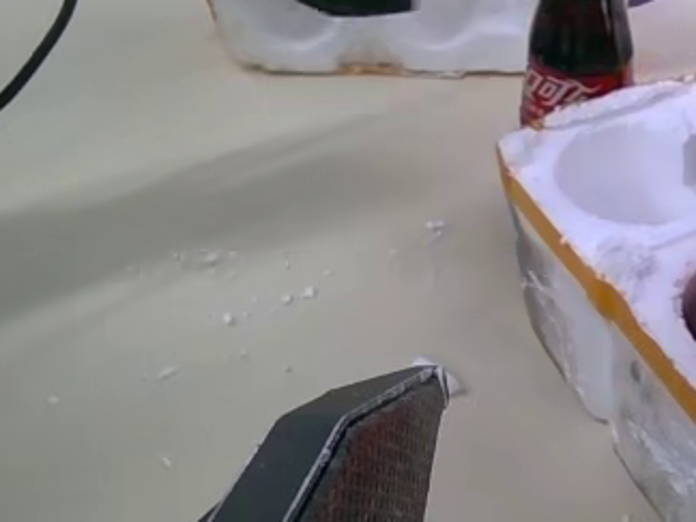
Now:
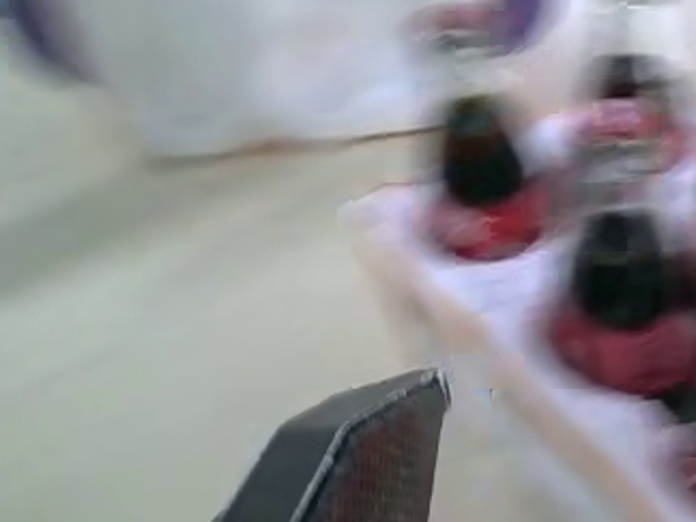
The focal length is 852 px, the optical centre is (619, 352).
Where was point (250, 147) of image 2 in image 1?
[355, 66]
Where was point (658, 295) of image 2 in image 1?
out of view
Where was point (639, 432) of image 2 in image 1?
out of view
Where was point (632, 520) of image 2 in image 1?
out of view
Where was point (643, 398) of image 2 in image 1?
out of view
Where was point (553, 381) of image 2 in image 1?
out of view
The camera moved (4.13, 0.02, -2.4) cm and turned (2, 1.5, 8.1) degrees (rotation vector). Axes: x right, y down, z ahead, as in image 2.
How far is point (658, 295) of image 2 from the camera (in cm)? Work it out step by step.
Match in image 1: out of view, so can't triangulate
Depth by eye: about 28.1 cm
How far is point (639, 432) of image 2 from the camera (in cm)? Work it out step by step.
Match in image 1: out of view, so can't triangulate
Depth by eye: about 27.4 cm
